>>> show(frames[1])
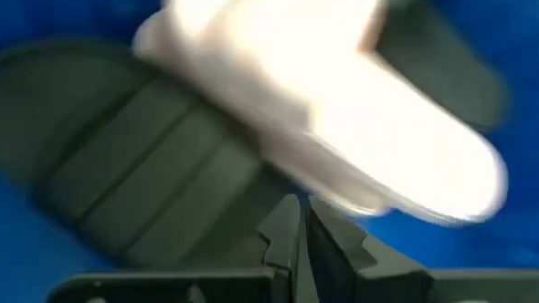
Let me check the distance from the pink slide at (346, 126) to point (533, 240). Measured in 3D, the distance from the pink slide at (346, 126) to point (533, 240) is 25.9 cm.
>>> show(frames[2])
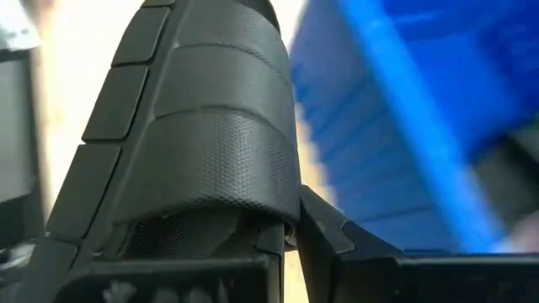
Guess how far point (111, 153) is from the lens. Point (111, 153) sits 8.4 cm from the camera.
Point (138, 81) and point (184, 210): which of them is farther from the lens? Of point (138, 81) and point (184, 210), the one sitting further away is point (138, 81).
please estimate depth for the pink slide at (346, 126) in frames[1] The pink slide at (346, 126) in frames[1] sits 16.6 cm from the camera.
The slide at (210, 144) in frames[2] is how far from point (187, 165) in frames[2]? Going straight from point (187, 165) in frames[2] to the slide at (210, 144) in frames[2] covers 0.8 cm.
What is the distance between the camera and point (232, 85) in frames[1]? Point (232, 85) in frames[1] sits 17.1 cm from the camera.
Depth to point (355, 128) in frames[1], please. From where the picture was taken, point (355, 128) in frames[1] is about 16.8 cm away.
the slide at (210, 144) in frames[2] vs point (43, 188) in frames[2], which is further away Between the slide at (210, 144) in frames[2] and point (43, 188) in frames[2], the more distant from the lens is point (43, 188) in frames[2].
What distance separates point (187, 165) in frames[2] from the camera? The distance between the lens and point (187, 165) in frames[2] is 7.1 cm.
